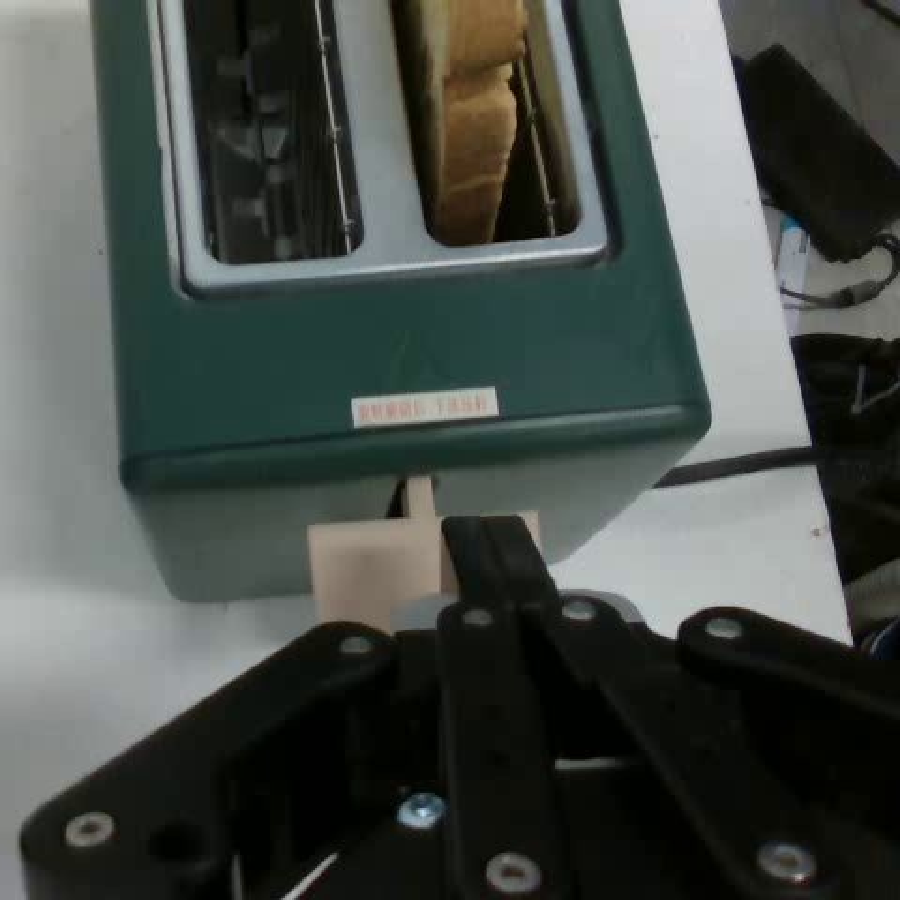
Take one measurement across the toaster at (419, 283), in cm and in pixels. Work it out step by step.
True span ~ 12.1 cm
Edges: (111, 303), (677, 267)
Apparent span = sqrt((677 - 111)**2 + (303 - 267)**2) = 567 px
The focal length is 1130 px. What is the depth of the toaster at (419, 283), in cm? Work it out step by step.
Distance = focal length * true span / apparent span = 1130 * 12.1 / 567 = 24.1 cm
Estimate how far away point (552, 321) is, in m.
0.237
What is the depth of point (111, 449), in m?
0.394
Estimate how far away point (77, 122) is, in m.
0.430
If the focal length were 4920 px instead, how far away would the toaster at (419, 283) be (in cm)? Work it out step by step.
Distance = focal length * true span / apparent span = 4920 * 12.1 / 567 = 105.0 cm
